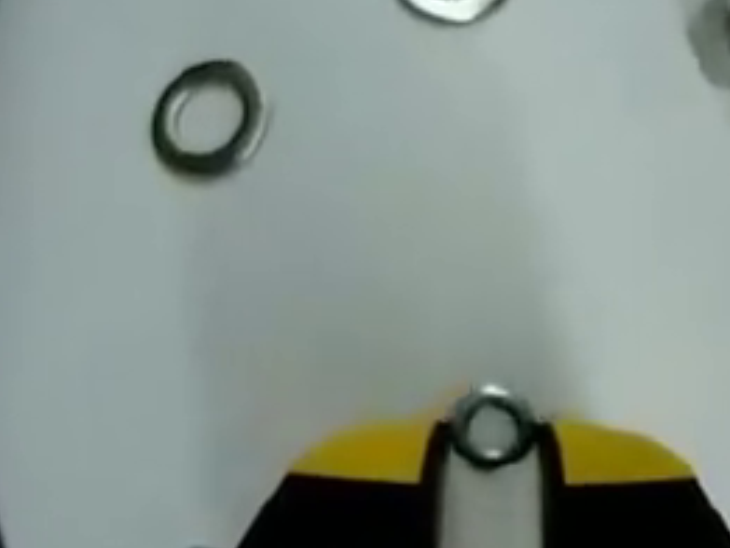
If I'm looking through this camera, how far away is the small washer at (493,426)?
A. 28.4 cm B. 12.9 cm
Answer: B.
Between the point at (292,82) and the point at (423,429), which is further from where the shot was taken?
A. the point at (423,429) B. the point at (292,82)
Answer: B.
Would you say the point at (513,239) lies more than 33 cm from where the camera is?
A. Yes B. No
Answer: B.
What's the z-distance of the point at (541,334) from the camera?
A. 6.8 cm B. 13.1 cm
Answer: B.
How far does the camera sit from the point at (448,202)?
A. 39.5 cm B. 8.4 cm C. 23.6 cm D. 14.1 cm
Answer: D.
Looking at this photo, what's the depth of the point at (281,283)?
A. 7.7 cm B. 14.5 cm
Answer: B.
